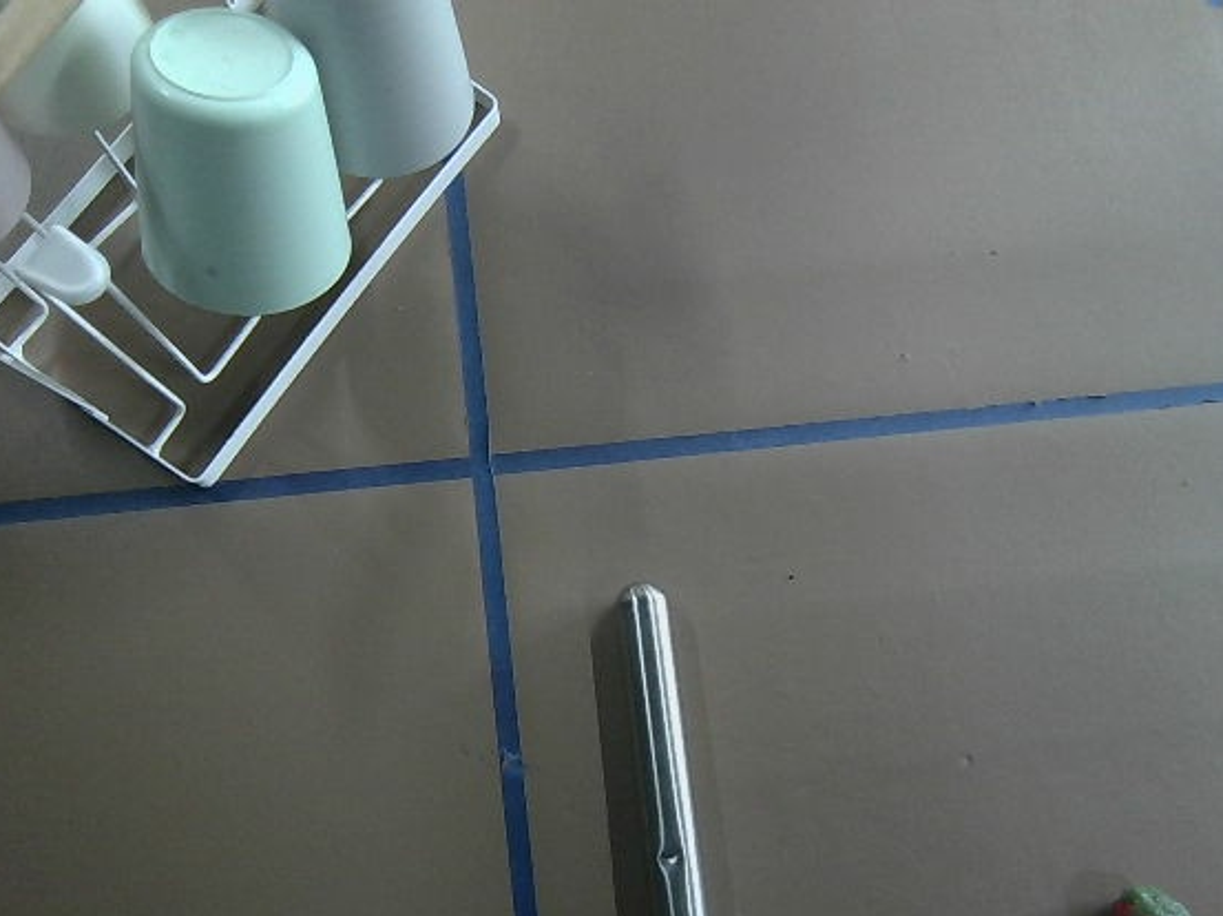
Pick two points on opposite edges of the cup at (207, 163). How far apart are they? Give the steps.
Physical size: about 6.4 cm
Edges: (139, 170), (332, 151)
Apparent size = sqrt((332 - 139)^2 + (170 - 151)^2) = 194 px
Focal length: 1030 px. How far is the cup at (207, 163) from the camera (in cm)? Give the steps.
Distance = focal length * physical size / apparent size = 1030 * 6.4 / 194 = 34.0 cm
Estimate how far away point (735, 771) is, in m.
0.46
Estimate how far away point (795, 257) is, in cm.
49.7
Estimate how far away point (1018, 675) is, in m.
0.47
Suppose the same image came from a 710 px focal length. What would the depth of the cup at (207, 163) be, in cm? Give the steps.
Distance = focal length * physical size / apparent size = 710 * 6.4 / 194 = 23.4 cm
